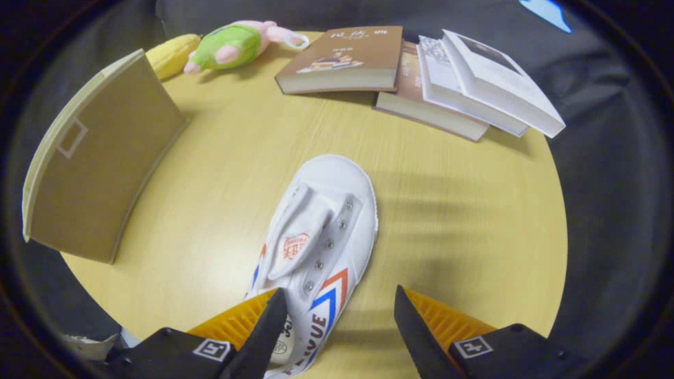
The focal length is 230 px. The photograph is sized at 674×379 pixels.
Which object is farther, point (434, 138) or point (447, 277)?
point (434, 138)

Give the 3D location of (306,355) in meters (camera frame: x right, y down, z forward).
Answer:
(-0.027, 0.148, 0.130)

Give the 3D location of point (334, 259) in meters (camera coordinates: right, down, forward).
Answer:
(-0.003, 0.064, 0.172)

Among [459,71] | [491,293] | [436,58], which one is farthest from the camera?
[436,58]

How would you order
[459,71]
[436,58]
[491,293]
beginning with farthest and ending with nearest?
1. [436,58]
2. [459,71]
3. [491,293]

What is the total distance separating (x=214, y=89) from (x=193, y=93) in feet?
0.176

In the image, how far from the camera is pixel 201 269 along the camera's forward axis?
0.674 feet

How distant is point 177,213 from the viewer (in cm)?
23.4

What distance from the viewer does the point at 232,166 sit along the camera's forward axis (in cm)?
26.4

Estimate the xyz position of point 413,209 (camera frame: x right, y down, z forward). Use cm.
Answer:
(8.4, 2.4, 23.8)

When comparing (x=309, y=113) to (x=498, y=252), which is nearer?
(x=498, y=252)

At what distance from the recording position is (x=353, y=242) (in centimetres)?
18.2

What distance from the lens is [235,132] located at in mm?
287

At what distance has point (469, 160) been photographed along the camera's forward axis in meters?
0.264

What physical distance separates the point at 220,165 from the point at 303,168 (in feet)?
0.438

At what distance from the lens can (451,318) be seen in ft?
0.296

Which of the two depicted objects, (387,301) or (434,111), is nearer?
(387,301)

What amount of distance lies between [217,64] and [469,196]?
1.488 feet

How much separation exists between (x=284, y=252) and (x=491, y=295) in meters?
0.241

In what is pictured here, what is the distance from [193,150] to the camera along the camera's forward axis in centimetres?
27.7

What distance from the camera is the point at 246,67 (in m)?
0.355

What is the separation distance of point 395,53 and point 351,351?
0.418m
